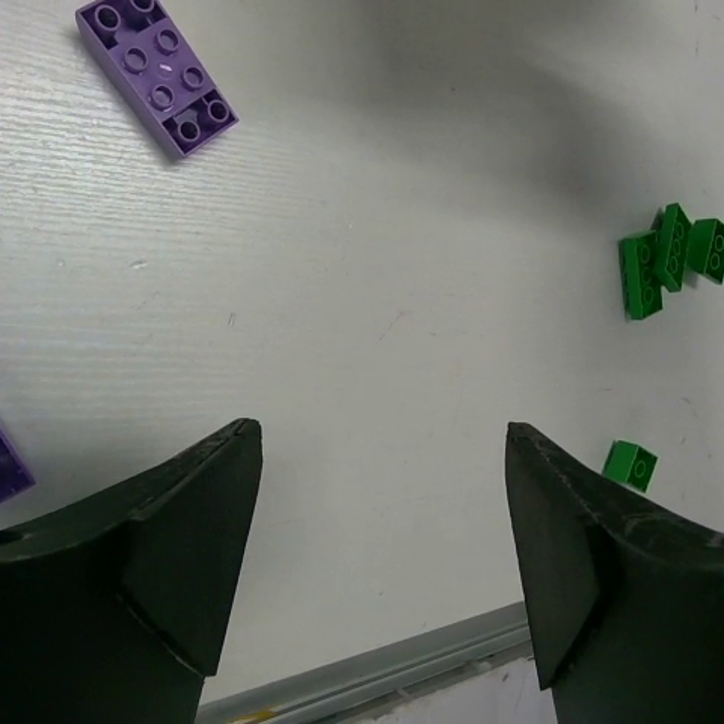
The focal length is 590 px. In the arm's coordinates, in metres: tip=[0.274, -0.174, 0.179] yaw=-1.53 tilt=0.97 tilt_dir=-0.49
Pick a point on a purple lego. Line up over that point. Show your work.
Purple lego: pixel (139, 49)
Going straight down, the gripper lands at: (187, 375)
Gap right in the picture ≈ -0.023 m
Gap up in the picture ≈ 0.136 m
Picture right, in the arm's axes = (cos(yaw), sin(yaw)) = (cos(-1.53), sin(-1.53)) = (0.041, -0.999)
Picture up, in the arm's axes = (-sin(yaw), cos(yaw)) = (0.999, 0.041)
Move = gap right * picture right + gap up * picture up = -0.023 * (0.041, -0.999) + 0.136 * (0.999, 0.041) = (0.135, 0.029) m
New position = tip + move = (0.274, -0.174) + (0.135, 0.029) = (0.409, -0.145) m
Distance to move = sqrt(0.135^2 + 0.029^2) = 0.138 m
Lined up to begin with (within 0.02 m)? 0.138 >= 0.02, so no
